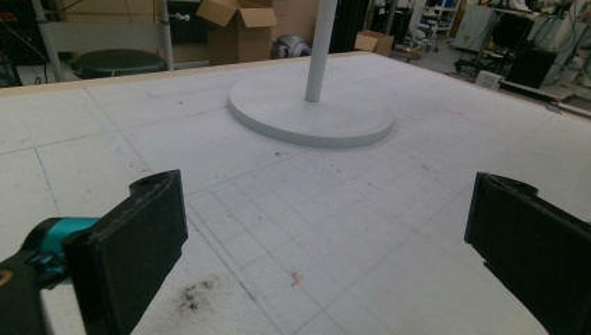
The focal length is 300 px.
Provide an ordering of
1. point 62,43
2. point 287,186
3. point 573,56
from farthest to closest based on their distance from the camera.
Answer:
point 573,56
point 62,43
point 287,186

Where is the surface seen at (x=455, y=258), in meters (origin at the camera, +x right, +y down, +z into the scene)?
(0.108, 0.062, 0.204)

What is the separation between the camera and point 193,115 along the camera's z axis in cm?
34.1

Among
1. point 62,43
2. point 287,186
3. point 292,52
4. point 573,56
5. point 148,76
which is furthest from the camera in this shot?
point 573,56

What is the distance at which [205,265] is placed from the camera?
0.576ft

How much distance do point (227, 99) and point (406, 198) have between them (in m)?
0.24

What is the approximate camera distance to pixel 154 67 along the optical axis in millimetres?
1123

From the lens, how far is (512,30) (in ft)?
10.09

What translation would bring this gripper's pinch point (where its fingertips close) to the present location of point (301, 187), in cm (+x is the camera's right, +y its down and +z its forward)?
(-0.5, 0.9, 13.8)

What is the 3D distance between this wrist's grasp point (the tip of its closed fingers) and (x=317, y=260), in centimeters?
9.1

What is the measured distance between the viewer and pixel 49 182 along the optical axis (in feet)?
0.72

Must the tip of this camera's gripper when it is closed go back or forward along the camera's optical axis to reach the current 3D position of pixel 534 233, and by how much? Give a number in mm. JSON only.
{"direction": "back", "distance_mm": 44}

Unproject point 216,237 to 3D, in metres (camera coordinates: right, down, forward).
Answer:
(-0.051, 0.045, 0.194)

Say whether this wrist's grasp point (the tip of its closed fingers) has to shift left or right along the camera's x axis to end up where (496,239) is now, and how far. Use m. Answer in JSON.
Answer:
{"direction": "right", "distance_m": 0.045}

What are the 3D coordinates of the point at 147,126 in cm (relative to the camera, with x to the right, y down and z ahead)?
(-15.2, -4.2, 30.8)

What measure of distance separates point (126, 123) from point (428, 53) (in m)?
3.97

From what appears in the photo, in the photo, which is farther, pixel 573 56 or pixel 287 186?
pixel 573 56

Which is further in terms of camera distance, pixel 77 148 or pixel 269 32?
pixel 269 32

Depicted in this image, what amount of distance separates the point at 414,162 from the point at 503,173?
97 millimetres

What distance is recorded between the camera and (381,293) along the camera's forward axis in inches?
6.84

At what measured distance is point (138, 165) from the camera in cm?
25.0

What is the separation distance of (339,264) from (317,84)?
0.25m

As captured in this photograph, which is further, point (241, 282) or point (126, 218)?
point (241, 282)

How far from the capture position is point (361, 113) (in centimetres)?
37.4

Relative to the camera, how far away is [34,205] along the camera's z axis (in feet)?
0.65

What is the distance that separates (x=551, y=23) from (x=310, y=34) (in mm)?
2262

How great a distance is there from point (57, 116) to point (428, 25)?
13.431 ft
